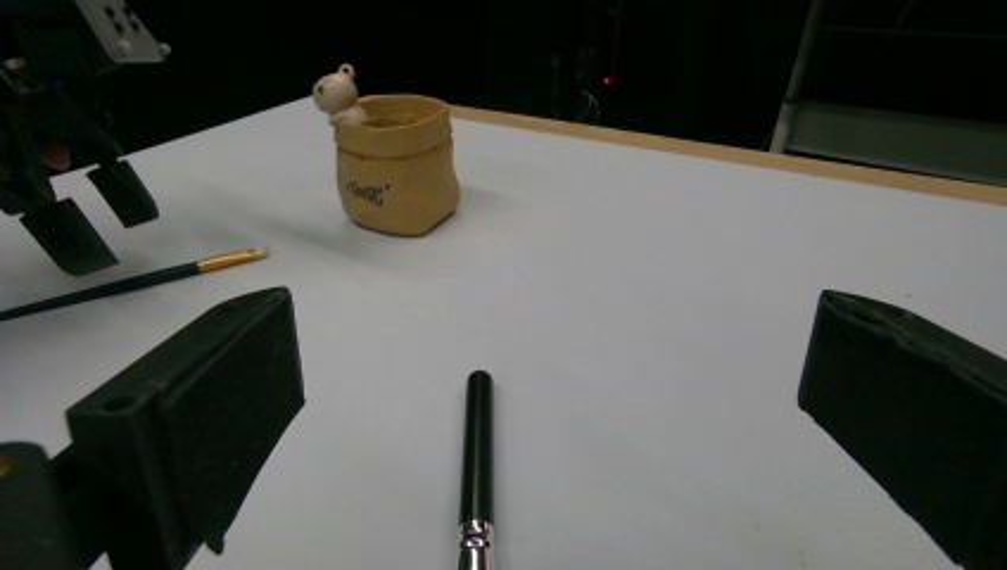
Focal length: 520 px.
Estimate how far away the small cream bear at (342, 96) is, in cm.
32.2
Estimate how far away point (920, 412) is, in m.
0.066
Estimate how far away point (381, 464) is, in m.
0.202
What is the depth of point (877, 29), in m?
1.342
